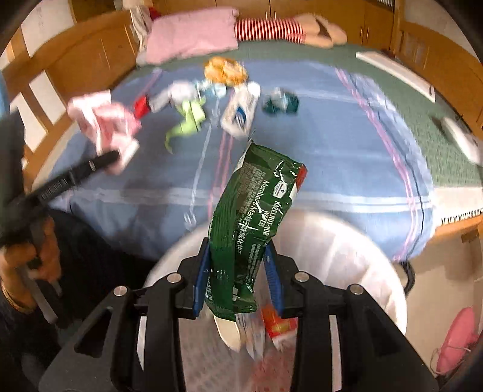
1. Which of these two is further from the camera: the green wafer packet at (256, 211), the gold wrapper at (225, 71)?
gold wrapper
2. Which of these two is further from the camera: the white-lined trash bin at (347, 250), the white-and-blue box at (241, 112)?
white-and-blue box
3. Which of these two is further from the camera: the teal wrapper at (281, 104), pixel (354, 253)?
teal wrapper at (281, 104)
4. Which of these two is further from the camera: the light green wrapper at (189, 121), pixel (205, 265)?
light green wrapper at (189, 121)
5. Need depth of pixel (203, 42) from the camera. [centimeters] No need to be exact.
66
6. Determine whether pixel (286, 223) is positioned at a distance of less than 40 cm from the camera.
Yes
